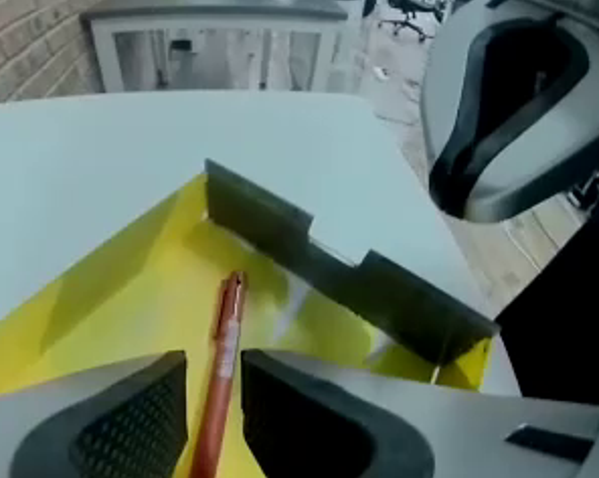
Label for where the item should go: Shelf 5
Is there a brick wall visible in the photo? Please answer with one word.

Yes

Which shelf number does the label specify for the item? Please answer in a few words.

Shelf 5

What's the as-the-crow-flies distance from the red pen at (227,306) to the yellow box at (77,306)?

0.086 m.

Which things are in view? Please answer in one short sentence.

The photo shows a red pen, a yellow box, a white table, gripper fingers, a brick wall, another table and an office chair.

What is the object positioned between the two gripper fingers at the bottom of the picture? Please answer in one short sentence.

It is a red pen.

